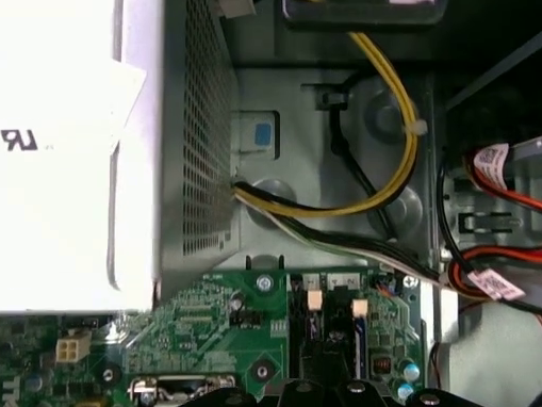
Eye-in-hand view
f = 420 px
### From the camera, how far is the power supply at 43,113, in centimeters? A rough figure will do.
7

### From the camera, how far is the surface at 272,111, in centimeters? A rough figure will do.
23

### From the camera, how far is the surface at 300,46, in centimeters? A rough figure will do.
20

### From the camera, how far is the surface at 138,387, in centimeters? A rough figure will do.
21

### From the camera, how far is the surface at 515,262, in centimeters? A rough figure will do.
16

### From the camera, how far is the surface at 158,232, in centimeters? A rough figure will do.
7

